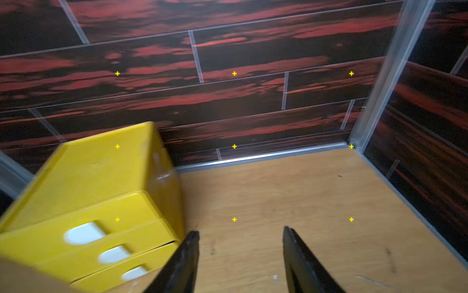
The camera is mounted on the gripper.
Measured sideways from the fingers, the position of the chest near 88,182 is 0.237 m left.
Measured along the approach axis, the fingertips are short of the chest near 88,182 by 0.142 m.
